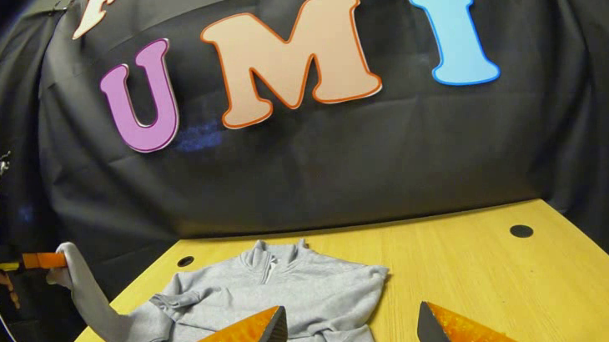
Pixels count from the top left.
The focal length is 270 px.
Need depth of the surface at (374, 182) from the camera.
Answer:
The depth is 24.8 inches.
How far away from the viewer does the table located at (548, 284) sit?
Answer:
Roughly 10.4 inches.
What's the depth to the sweatshirt located at (307, 308)?
Answer:
Roughly 14.4 inches.
Would you say the surface at (358, 317) sits under 9 inches away from the camera?
Answer:
No.
Tell me whether the surface at (340, 226) is closer to the camera than the surface at (534, 305).
Answer:
No.
